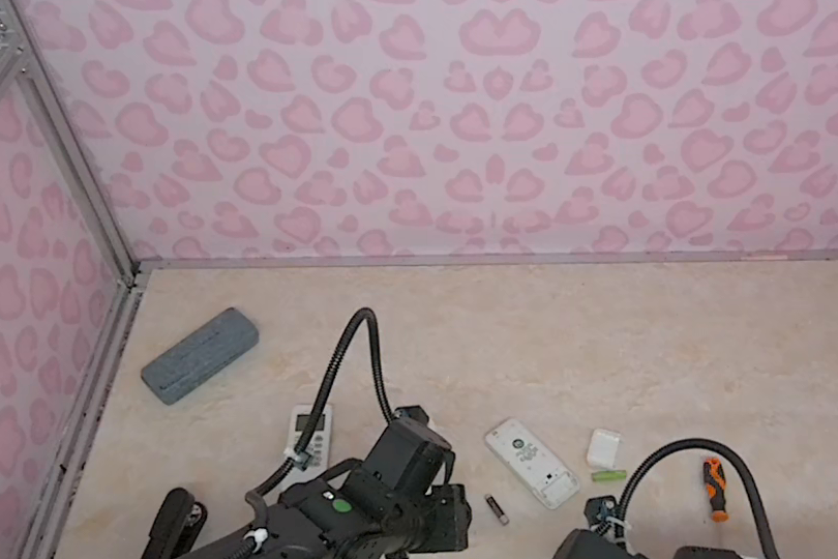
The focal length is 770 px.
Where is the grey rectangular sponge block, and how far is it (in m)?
(200, 355), 1.074 m
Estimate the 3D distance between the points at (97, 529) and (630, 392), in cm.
71.0
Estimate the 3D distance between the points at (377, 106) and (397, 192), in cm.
14.7
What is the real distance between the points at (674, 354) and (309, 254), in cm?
59.0
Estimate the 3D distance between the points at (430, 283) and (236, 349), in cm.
31.0
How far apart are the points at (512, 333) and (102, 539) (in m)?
0.60
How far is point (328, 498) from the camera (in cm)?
63.0
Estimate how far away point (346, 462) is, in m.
0.68
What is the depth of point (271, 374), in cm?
109.0
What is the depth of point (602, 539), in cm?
66.2
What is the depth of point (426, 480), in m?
0.68
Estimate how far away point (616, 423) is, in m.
1.04
